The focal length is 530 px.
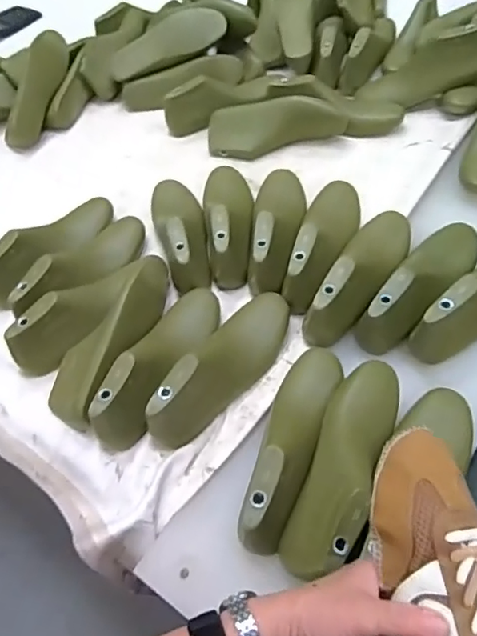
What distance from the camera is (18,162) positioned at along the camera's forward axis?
1.07 meters

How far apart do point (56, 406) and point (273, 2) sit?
95.1 centimetres

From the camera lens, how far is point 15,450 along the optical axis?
0.71 meters

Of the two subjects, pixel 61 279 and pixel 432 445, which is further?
pixel 61 279

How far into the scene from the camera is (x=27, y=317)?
705 mm

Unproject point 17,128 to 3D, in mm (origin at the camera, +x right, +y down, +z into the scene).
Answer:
(-447, -383, 1071)

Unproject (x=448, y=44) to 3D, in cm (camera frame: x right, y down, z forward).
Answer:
(36.3, -47.3, 92.2)

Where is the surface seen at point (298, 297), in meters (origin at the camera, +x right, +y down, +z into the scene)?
(0.083, -0.029, 0.736)

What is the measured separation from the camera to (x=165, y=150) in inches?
40.81

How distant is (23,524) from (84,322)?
0.97 metres

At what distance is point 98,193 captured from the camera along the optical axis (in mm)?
979

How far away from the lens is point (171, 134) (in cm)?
105.3

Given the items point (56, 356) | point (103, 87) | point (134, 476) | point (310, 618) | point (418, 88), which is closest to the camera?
point (310, 618)

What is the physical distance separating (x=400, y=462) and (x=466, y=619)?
10.0 centimetres

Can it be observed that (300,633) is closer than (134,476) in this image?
Yes

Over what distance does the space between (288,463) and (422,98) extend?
30.43 inches

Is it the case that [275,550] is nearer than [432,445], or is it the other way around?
[432,445]

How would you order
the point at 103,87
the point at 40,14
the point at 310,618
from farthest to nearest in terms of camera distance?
the point at 40,14 > the point at 103,87 > the point at 310,618

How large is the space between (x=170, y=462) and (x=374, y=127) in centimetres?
68.5

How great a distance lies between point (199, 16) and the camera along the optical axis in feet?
3.50

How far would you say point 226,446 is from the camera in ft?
2.10

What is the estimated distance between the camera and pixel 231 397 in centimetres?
67.8

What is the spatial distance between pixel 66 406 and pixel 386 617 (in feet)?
1.56
